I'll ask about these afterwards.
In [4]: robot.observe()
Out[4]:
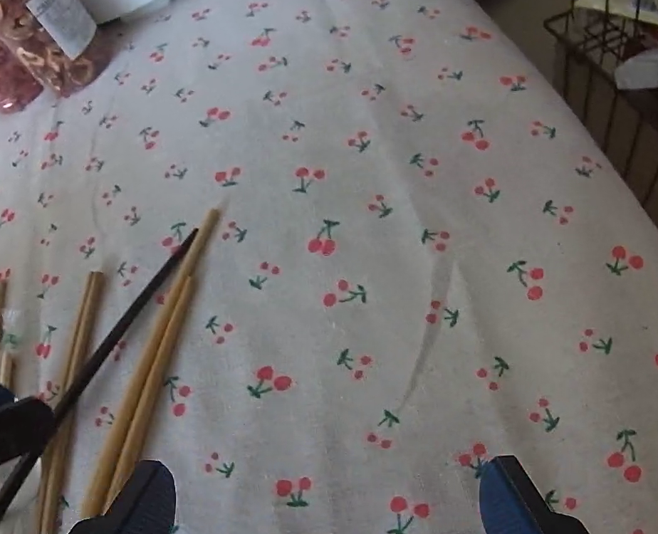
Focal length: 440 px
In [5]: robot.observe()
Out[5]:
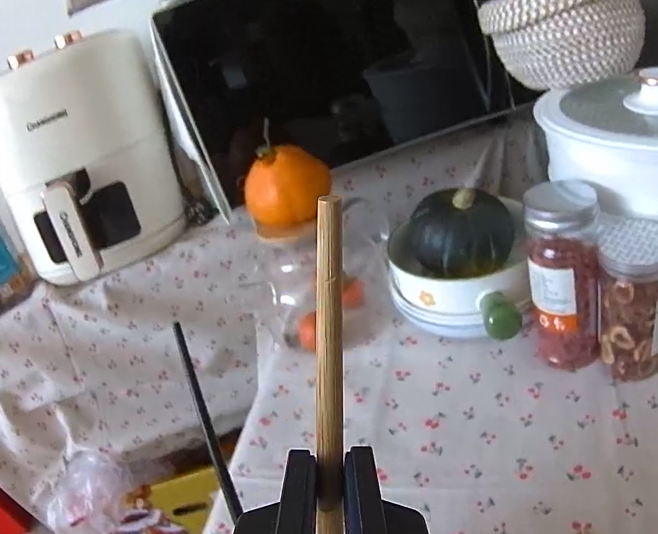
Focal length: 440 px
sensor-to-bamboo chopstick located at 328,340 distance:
0.121 m.
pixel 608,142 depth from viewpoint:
0.342 m.
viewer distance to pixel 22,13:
0.675 m.
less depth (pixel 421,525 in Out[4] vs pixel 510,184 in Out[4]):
Pixel 421,525 in Out[4].
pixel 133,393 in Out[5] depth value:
0.663 m.
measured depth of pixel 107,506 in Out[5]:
0.591 m.
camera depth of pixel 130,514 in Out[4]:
0.088 m.
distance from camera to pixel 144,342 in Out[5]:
0.652 m.
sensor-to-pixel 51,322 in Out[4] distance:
0.247 m.
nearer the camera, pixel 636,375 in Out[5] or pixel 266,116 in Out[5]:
Pixel 636,375 in Out[5].
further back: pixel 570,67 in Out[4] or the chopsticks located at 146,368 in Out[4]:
Pixel 570,67 in Out[4].
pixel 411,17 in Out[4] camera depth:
0.285 m.
